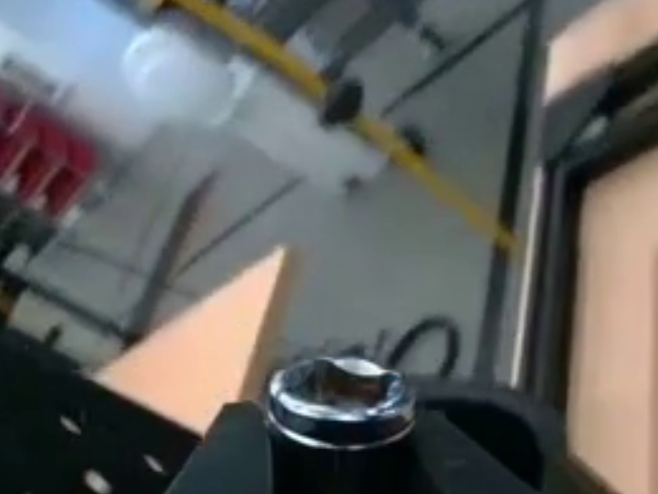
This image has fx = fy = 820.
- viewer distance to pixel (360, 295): 9 feet
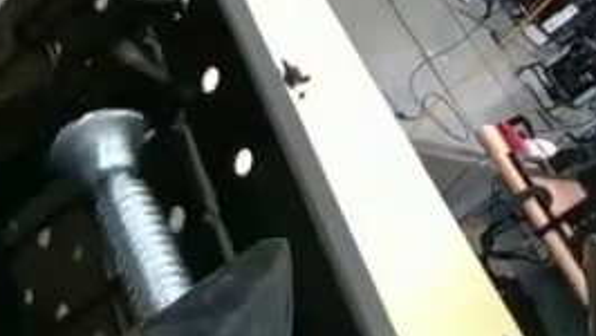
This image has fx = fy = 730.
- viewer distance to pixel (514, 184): 7 feet
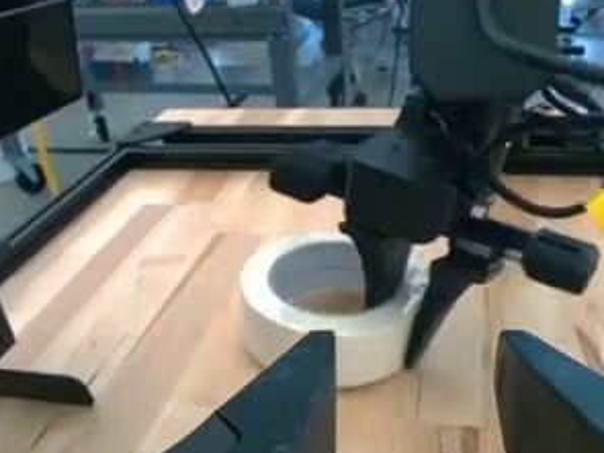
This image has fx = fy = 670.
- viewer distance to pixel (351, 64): 10 feet
